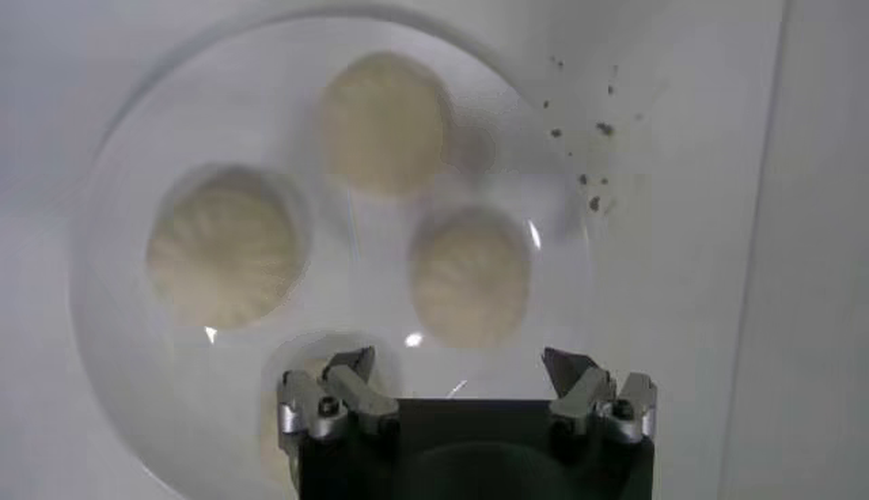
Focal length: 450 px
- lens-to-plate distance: 269 millimetres
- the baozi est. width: 87 millimetres
